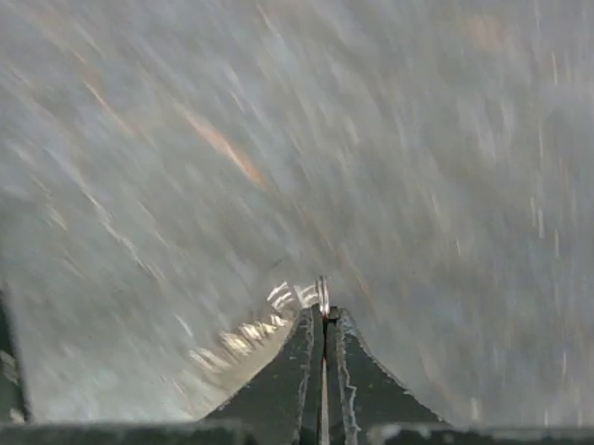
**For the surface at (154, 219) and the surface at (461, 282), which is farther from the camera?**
The surface at (154, 219)

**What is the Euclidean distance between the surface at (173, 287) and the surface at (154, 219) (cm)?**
4.8 cm

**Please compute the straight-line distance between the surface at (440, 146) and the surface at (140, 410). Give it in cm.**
21.9 cm

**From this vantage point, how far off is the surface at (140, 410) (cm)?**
30.2 cm

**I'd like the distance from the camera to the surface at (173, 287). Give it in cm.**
33.1 cm

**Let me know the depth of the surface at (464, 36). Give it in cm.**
36.3 cm

